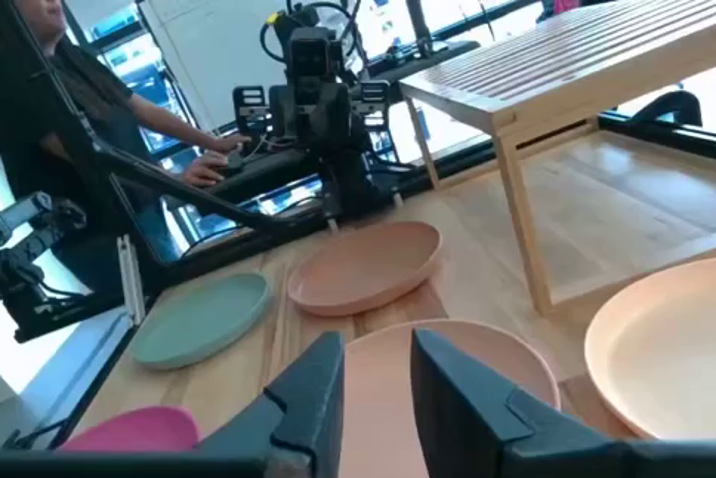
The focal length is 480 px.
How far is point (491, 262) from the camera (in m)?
0.484
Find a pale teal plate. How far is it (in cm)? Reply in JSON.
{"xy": [198, 323], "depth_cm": 62.3}
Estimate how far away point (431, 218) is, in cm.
64.4
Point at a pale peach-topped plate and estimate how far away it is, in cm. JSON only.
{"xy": [693, 333], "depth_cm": 30.9}
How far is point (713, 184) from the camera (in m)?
0.456
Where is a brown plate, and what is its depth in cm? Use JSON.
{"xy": [373, 265], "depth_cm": 58.2}
